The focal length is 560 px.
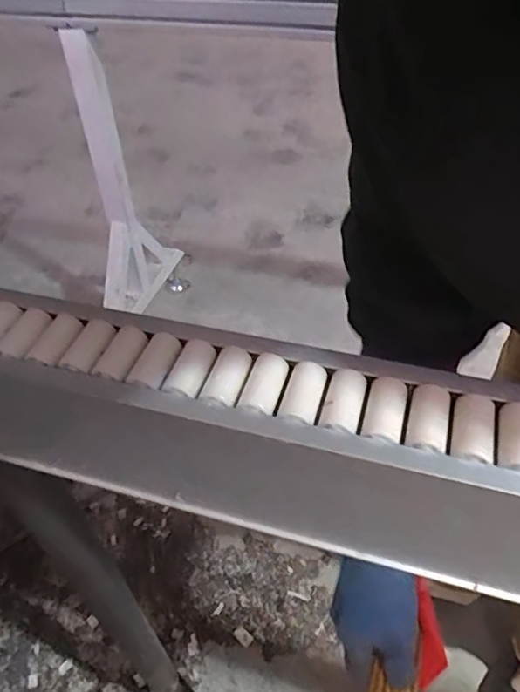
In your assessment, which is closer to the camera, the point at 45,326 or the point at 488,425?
the point at 488,425

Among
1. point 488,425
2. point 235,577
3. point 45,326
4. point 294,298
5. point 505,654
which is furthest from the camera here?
point 294,298

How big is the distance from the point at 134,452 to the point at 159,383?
0.056 meters

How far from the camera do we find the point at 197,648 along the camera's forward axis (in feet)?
3.422

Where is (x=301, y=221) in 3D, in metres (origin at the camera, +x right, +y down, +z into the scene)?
(0.170, -0.509, 2.273)

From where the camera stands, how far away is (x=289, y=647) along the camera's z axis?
1.024m

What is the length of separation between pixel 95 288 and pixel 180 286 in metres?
0.323

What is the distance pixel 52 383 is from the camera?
264 millimetres

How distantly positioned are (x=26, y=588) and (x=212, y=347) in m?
1.122

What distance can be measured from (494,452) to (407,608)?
314 millimetres

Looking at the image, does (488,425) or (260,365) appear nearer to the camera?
(488,425)

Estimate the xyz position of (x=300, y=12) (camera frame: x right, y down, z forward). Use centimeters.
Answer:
(8.3, -67.9, 112.9)

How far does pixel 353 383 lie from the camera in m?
0.243

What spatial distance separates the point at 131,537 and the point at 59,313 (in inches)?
39.06

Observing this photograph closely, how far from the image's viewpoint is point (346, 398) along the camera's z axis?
0.237 meters

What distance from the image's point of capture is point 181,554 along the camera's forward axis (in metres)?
1.162

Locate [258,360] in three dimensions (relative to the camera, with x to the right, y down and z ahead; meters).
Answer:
(-0.001, 0.007, 0.257)

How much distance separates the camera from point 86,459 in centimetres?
30.0

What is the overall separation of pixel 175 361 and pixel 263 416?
0.173ft

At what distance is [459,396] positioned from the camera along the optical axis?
23.7 centimetres

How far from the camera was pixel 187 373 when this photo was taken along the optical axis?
255 millimetres

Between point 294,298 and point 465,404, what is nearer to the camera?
point 465,404

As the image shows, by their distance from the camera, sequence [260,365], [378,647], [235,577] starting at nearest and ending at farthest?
[260,365]
[378,647]
[235,577]
